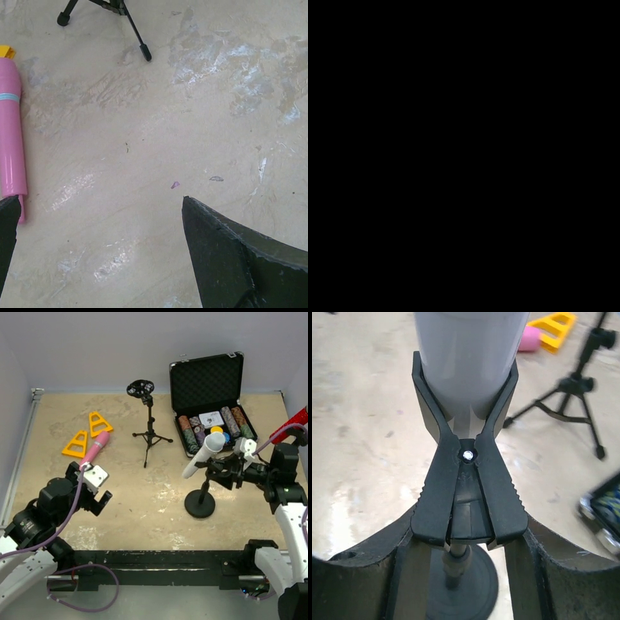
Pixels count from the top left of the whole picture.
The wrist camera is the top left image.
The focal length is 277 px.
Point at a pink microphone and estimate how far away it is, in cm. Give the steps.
Location: (7, 131)
Edges: (1, 57), (22, 223)
Apparent span = √((22 − 1)² + (223 − 57)²) = 167 px
Real span ≈ 23.3 cm
Depth = focal length × real span / apparent span = 277 × 23.3 / 167 = 38.6 cm
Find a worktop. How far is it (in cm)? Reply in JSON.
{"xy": [199, 128], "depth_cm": 33.3}
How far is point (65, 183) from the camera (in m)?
0.359
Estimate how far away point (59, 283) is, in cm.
32.8
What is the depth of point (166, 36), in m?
0.377
